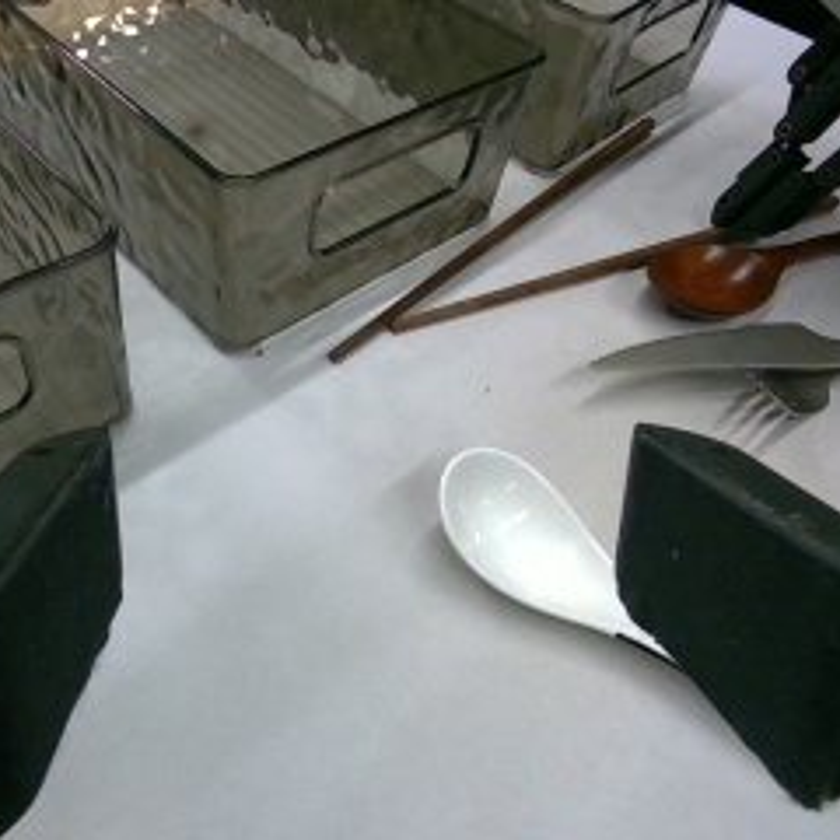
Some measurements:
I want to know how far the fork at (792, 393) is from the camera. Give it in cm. 28.8
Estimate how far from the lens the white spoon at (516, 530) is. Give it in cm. 23.5
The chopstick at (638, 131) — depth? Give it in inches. 15.4
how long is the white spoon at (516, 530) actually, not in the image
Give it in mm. 70
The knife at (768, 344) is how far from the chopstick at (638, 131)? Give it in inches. 6.2
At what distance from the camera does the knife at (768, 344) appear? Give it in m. 0.289
